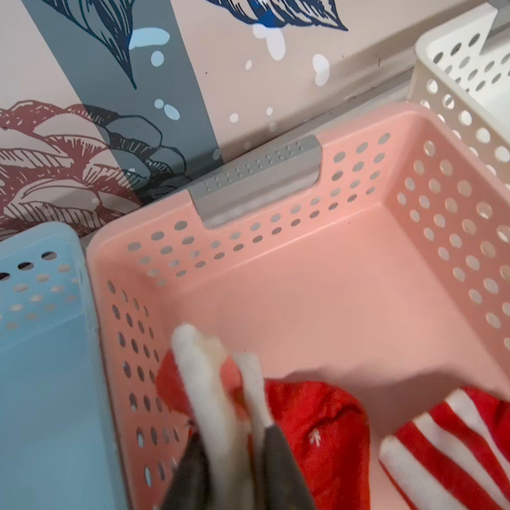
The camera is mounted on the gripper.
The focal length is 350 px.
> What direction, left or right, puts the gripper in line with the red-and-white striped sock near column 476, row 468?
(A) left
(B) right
B
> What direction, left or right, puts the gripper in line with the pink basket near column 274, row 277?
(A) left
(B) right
B
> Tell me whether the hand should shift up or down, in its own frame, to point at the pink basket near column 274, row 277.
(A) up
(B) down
B
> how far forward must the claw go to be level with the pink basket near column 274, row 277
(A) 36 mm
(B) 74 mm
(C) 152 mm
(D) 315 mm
C
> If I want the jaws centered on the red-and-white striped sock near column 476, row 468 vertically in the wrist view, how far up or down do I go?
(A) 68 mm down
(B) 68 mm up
A
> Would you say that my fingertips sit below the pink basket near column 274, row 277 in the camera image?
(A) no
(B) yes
B
